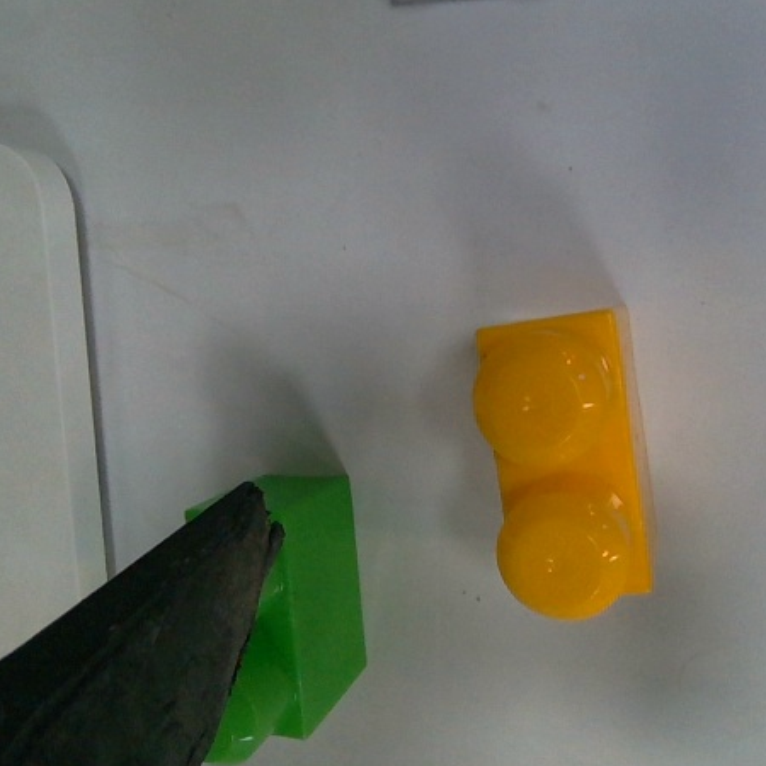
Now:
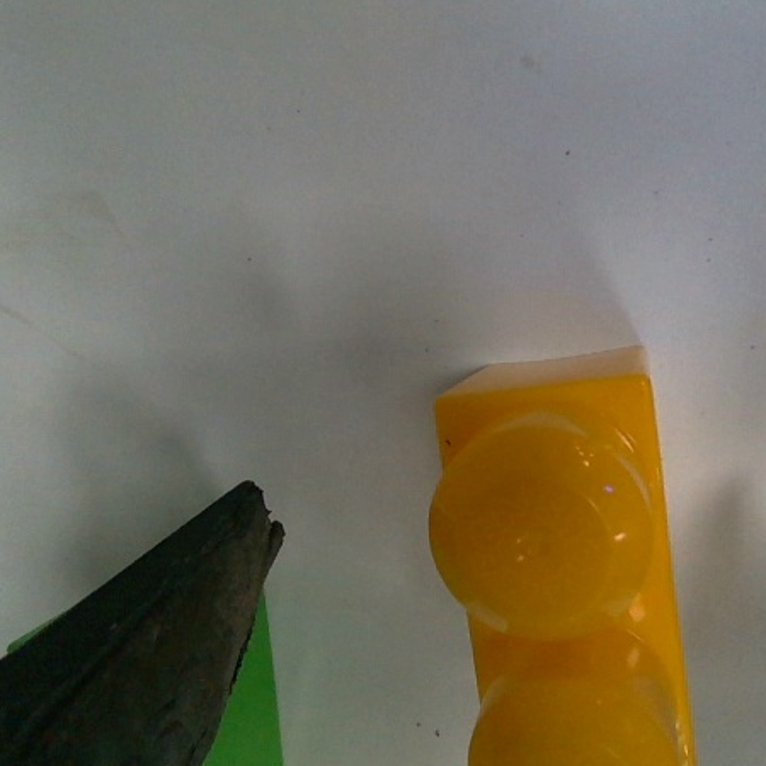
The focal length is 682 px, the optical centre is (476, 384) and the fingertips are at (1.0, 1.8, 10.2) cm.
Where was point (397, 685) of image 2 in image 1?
[448, 562]
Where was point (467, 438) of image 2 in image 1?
[497, 352]
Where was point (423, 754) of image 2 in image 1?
[467, 618]
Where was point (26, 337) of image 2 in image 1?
[181, 309]
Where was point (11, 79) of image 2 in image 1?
[176, 120]
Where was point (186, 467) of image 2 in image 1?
[295, 401]
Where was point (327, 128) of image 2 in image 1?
[400, 155]
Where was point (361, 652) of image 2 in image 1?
[422, 538]
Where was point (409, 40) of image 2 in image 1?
[459, 93]
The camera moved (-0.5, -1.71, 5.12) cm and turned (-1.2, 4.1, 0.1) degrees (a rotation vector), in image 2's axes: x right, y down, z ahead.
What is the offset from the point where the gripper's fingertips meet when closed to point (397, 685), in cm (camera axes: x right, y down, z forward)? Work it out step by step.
Same point in image 1: (448, 562)
Lens distortion: small
Without the rotation = (448, 562) rotated by (1.2, -4.1, -0.1) degrees = (399, 548)
Disparity in y = 548 - 685 = -137 px
Pixels from centre = 548 - 384 = 164 px
Depth = (focal length * move down - pixels from centre * move ahead) / disparity = (682 * (-1.71) - 164 * 5.12) / (-137) = (-1166.22 - 839.68) / (-137) = -2005.9 / (-137) = 14.6 cm
Right of the camera = (x - centre x) * depth / focal length = (397 - 476) * 14.6 / 682 = -1.7 cm
Down from the camera = (y - centre y) * depth / focal length = (685 - 384) * 14.6 / 682 = 6.4 cm
From the fingertips = (right, down, depth) - fingertips = (-1.7, 6.4, 14.6) - (1.0, 1.8, 10.2) = (-2.7, 4.6, 4.4) cm
Would closing now pinch that exact spot? no
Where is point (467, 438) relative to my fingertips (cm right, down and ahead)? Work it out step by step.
Same point in image 1: (497, 352)
Lens distortion: small
Without the rotation = (497, 352) rotated by (1.2, -4.1, -0.1) degrees = (448, 338)
Disparity in y = 338 - 438 = -100 px
Pixels from centre = 338 - 384 = -46 px
Depth = (focal length * move down - pixels from centre * move ahead) / disparity = (682 * (-1.71) - (-46) * 5.12) / (-100) = (-1166.22 - (-235.52)) / (-100) = -930.7 / (-100) = 9.3 cm
Right of the camera = (x - centre x) * depth / focal length = (467 - 476) * 9.3 / 682 = -0.1 cm
Down from the camera = (y - centre y) * depth / focal length = (438 - 384) * 9.3 / 682 = 0.7 cm
From the fingertips = (right, down, depth) - fingertips = (-0.1, 0.7, 9.3) - (1.0, 1.8, 10.2) = (-1.1, -1.1, -0.9) cm
Would closing now pinch that exact spot? maybe
